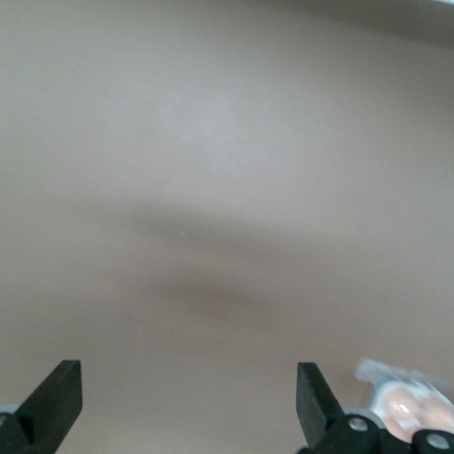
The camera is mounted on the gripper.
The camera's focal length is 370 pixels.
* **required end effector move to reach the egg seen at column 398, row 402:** right: 25 cm, down: 19 cm, forward: 30 cm
